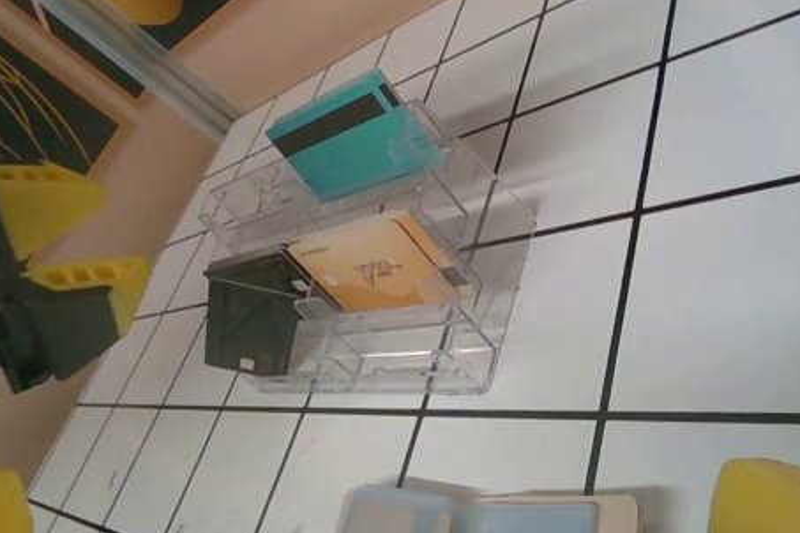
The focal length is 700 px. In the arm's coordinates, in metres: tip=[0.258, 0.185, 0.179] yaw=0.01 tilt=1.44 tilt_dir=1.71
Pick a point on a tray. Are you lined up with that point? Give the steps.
Tray: at (398, 360)
Where the gripper would land if lowered straight down: below the image
Error right in the image ~ -0.122 m
Error up in the image ~ 0.215 m
Image right, in the arm's axes = (cos(yaw), sin(yaw)) = (cos(0.01), sin(0.01)) = (1.000, 0.010)
Image up, in the arm's axes = (-sin(yaw), cos(yaw)) = (-0.010, 1.000)
Move = error right * image right + error up * image up = -0.122 * (1.000, 0.010) + 0.215 * (-0.010, 1.000) = (-0.124, 0.214) m
Target = tip + move = (0.258, 0.185) + (-0.124, 0.214) = (0.134, 0.399) m
Distance to move = sqrt((-0.124)**2 + 0.214**2) = 0.247 m
Lined up (within 0.02 m)? 0.247 >= 0.02, so no
